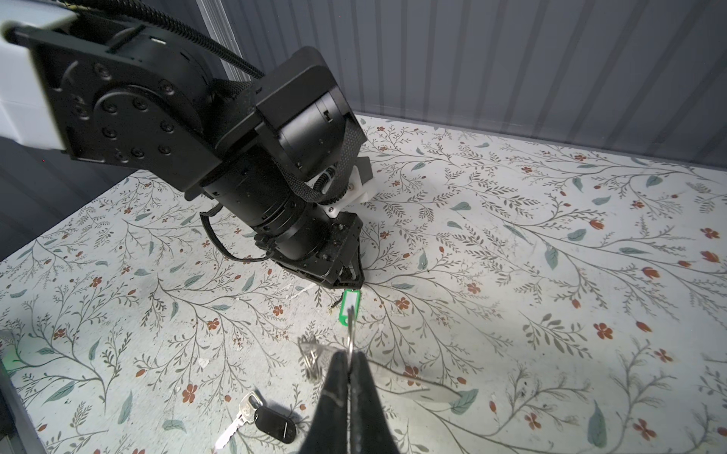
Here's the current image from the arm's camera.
The black-tagged key near [261, 422] has a depth from the camera of 0.256 m.
The estimated depth of the surface at [644, 275] from the camera is 0.301 m.
Out of the surface at [342, 425] and the surface at [311, 310], the one further from the camera is the surface at [311, 310].
A string stretched from the surface at [342, 425] to the black-tagged key near [261, 422] would measure 0.256 m.
